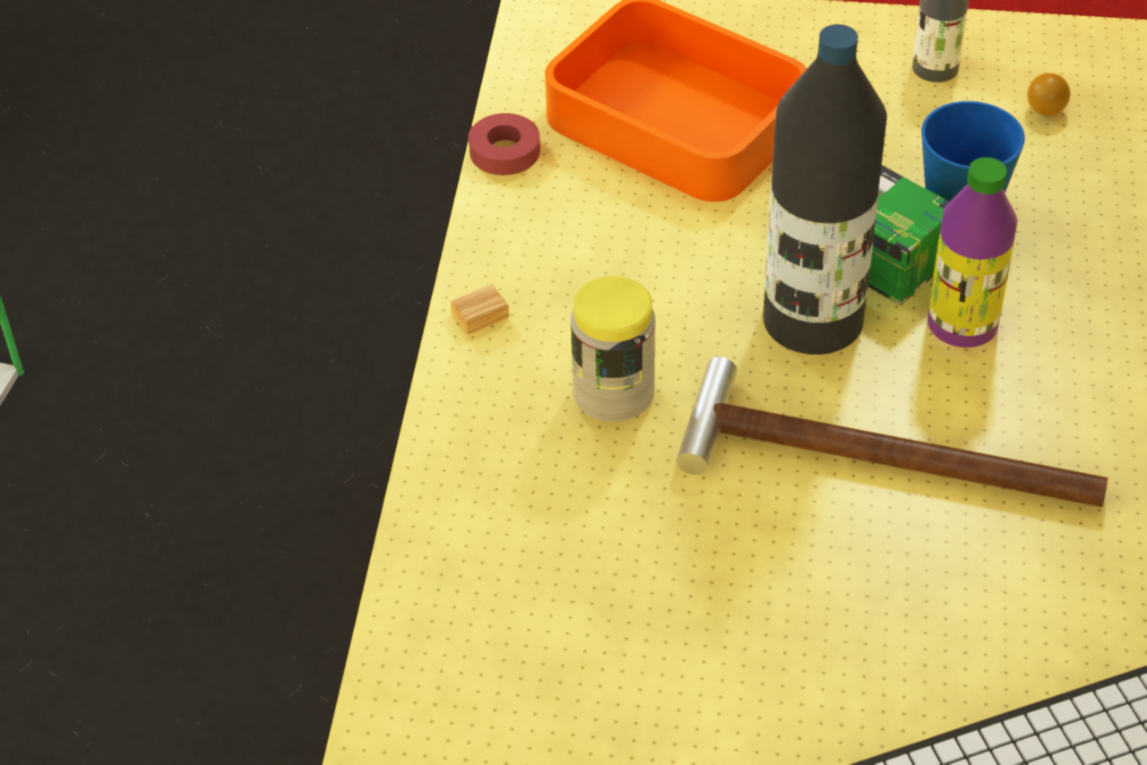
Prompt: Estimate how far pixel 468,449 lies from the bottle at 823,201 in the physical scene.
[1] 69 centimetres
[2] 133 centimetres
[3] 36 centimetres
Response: [3] 36 centimetres

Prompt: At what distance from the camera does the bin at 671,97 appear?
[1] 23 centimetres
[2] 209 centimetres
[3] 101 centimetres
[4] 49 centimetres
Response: [2] 209 centimetres

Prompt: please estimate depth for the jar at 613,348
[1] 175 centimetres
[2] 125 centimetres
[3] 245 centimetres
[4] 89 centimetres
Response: [1] 175 centimetres

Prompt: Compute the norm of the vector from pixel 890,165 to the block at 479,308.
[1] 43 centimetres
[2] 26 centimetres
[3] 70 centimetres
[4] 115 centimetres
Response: [1] 43 centimetres

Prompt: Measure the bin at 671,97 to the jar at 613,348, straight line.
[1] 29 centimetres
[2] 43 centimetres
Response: [2] 43 centimetres

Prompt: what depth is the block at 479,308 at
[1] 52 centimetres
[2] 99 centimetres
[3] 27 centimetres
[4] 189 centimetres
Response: [4] 189 centimetres

